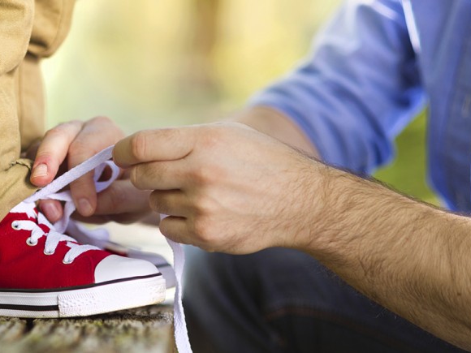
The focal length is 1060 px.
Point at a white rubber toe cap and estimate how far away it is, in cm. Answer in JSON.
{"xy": [122, 269], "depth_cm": 71.3}
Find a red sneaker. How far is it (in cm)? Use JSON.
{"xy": [41, 275], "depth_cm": 72.1}
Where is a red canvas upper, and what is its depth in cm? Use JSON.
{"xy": [16, 262], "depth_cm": 73.4}
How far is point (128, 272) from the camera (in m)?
0.71
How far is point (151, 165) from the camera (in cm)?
71.5
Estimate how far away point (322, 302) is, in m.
0.93
